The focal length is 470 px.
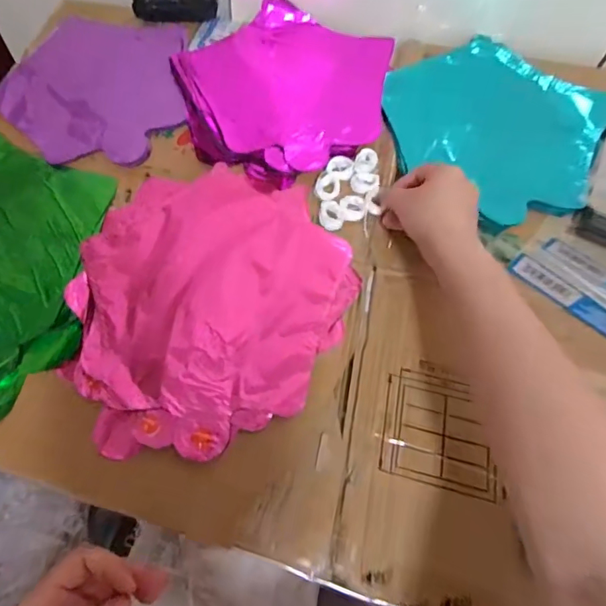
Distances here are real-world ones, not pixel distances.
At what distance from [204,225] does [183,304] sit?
0.085 m

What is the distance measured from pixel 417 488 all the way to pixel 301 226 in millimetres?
232

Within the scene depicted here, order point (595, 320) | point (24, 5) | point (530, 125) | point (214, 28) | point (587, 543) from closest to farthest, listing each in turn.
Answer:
1. point (587, 543)
2. point (595, 320)
3. point (530, 125)
4. point (214, 28)
5. point (24, 5)

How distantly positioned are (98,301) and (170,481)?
6.44 inches

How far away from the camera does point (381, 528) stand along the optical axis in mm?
365

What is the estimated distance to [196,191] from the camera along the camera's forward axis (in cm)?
45.6

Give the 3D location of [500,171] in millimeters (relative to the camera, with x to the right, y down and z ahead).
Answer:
(189, -133, 487)

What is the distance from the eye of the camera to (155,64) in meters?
0.512

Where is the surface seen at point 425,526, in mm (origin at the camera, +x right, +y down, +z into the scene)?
(80, 153, 365)

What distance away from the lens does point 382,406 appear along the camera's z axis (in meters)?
0.396

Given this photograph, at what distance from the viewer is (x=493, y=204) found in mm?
458

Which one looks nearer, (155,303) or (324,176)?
(155,303)

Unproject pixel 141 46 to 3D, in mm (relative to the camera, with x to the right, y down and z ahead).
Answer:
(-199, -316, 519)

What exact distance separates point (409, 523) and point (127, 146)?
0.428 meters

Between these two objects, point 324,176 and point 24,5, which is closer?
point 324,176

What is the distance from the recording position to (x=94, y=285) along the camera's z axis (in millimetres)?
401

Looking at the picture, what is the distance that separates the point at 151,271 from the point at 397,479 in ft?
0.850

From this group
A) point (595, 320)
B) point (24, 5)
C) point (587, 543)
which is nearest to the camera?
point (587, 543)

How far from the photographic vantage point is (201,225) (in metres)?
0.436

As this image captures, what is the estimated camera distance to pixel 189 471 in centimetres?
35.4

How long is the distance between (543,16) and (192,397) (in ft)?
1.902

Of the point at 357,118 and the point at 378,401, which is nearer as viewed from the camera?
the point at 378,401

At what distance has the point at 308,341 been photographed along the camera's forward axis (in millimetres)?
400
